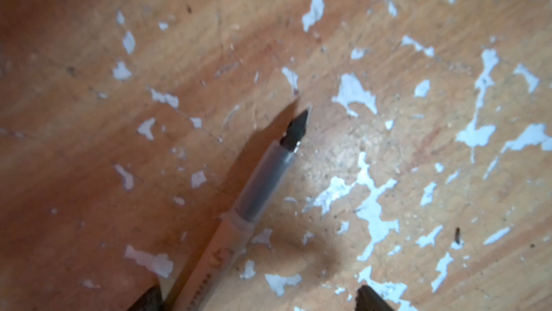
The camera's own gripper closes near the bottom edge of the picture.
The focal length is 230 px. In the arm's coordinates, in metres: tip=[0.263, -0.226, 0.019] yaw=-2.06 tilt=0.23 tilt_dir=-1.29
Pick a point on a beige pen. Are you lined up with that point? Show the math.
Beige pen: pixel (233, 233)
Going straight down, the gripper lands at: (252, 283)
Error right in the image: about -0.008 m
Error up in the image: about 0.028 m
Image right, in the arm's axes = (cos(yaw), sin(yaw)) = (cos(-2.06), sin(-2.06)) = (-0.470, -0.883)
Image up, in the arm's axes = (-sin(yaw), cos(yaw)) = (0.883, -0.470)
Move = error right * image right + error up * image up = -0.008 * (-0.470, -0.883) + 0.028 * (0.883, -0.470) = (0.028, -0.006) m
Goal = tip + move = (0.263, -0.226) + (0.028, -0.006) = (0.291, -0.232) m
Distance to move = sqrt(0.028^2 + (-0.006)^2) = 0.029 m
Lined up (within 0.02 m)? 0.029 >= 0.02, so no
